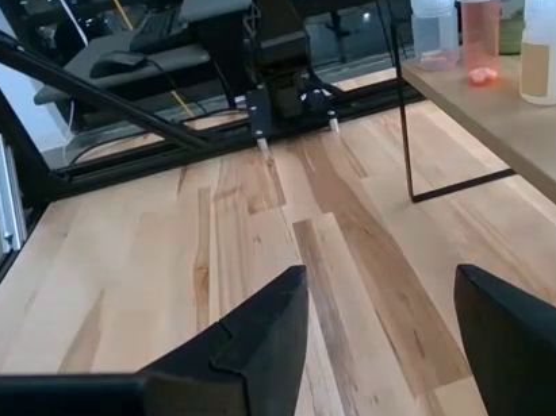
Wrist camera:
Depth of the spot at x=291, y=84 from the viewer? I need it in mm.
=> 636 millimeters
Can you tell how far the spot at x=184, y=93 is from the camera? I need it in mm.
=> 1042 millimeters
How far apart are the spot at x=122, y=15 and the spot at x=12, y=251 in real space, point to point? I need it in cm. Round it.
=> 342 centimeters
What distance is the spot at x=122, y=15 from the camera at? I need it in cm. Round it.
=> 353 centimeters
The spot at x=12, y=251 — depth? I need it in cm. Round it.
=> 58 centimeters
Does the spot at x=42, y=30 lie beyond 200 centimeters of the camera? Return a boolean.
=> True
